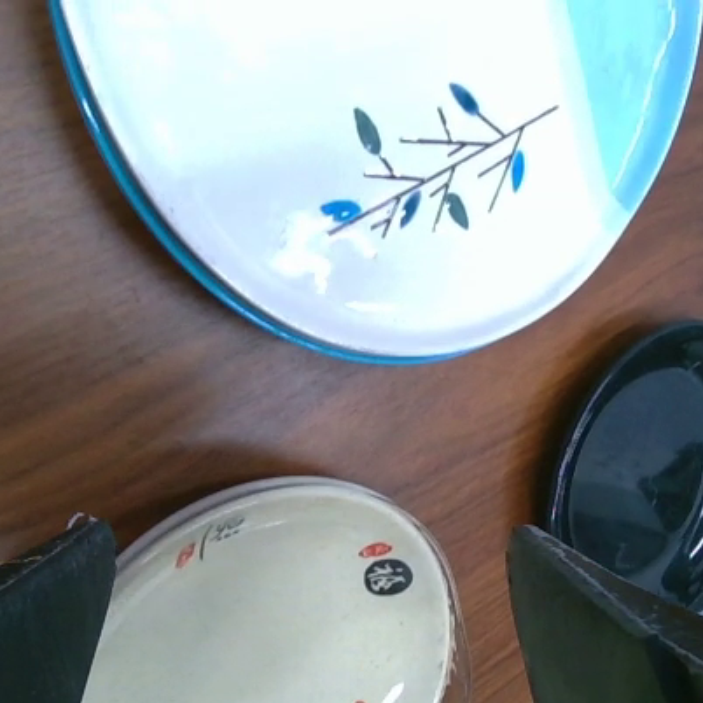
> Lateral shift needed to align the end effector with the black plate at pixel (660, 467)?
right 16.1 centimeters
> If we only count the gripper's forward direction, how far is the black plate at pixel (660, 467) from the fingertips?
12.3 centimeters
